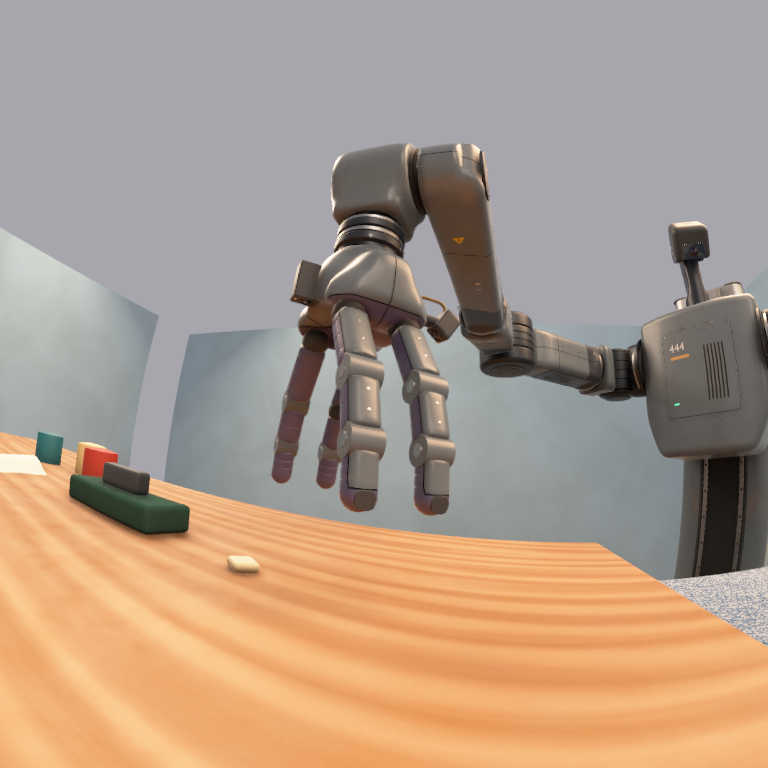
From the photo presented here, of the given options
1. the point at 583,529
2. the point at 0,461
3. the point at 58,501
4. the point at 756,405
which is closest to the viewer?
the point at 58,501

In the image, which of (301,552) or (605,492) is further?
(605,492)

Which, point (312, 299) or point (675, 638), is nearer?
point (675, 638)

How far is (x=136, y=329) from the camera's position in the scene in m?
2.222

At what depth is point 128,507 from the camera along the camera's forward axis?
0.854ft

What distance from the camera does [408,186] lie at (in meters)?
0.296

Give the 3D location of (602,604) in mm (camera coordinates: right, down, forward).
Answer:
(140, 141, 188)

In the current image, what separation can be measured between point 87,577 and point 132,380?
2.591 m

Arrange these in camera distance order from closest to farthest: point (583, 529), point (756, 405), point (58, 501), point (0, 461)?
point (58, 501)
point (0, 461)
point (756, 405)
point (583, 529)

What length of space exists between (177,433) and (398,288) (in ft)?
9.303

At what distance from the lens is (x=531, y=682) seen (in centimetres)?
10.7

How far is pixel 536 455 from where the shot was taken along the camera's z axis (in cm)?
184.0

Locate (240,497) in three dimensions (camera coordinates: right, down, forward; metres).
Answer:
(-0.929, 0.735, 2.284)

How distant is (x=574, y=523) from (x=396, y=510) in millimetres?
949

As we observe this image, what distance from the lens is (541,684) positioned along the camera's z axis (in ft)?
0.342

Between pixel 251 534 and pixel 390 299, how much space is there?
26.8 centimetres

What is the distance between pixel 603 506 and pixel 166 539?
198.0 centimetres

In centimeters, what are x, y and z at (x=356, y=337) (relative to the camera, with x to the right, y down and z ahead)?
(-1.6, -2.7, 22.1)

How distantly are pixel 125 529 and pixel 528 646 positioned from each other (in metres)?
0.303

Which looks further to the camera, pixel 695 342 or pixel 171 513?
pixel 695 342

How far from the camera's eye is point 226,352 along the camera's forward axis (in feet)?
8.556

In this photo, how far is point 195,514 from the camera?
1.297ft

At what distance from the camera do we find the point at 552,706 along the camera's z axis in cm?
8.8
